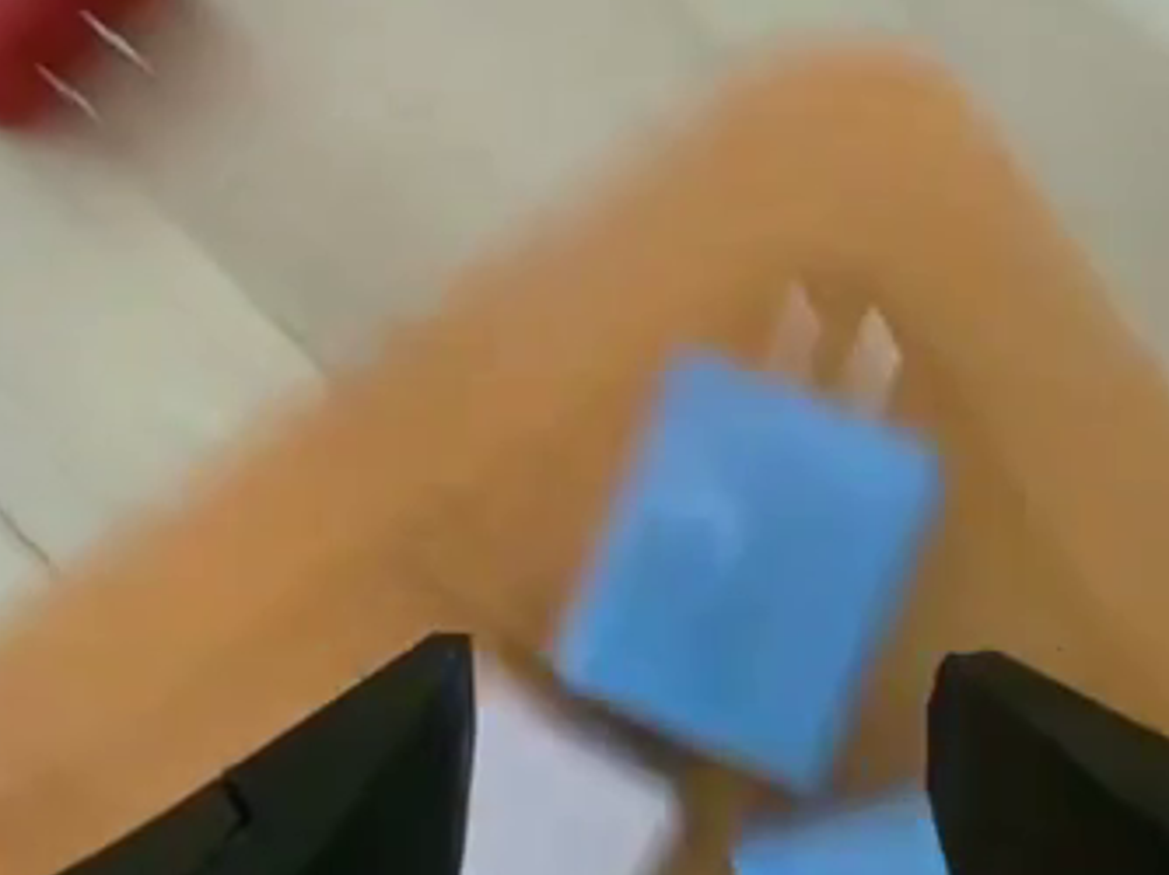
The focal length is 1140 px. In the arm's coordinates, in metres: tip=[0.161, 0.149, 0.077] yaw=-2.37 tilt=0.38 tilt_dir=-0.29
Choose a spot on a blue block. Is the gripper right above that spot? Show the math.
Blue block: at (775, 502)
Spot straight below the gripper: (755, 601)
Offset right in the image: about 0.003 m
Offset up in the image: about 0.015 m
Image right, in the arm's axes = (cos(yaw), sin(yaw)) = (cos(-2.37), sin(-2.37)) = (-0.717, -0.697)
Image up, in the arm's axes = (-sin(yaw), cos(yaw)) = (0.697, -0.717)
Move = offset right * image right + offset up * image up = 0.003 * (-0.717, -0.697) + 0.015 * (0.697, -0.717) = (0.008, -0.013) m
Target = tip + move = (0.161, 0.149) + (0.008, -0.013) = (0.169, 0.136) m
Length of the move = sqrt(0.008^2 + (-0.013)^2) = 0.015 m
Lined up (within 0.02 m)? 0.015 < 0.02, so yes
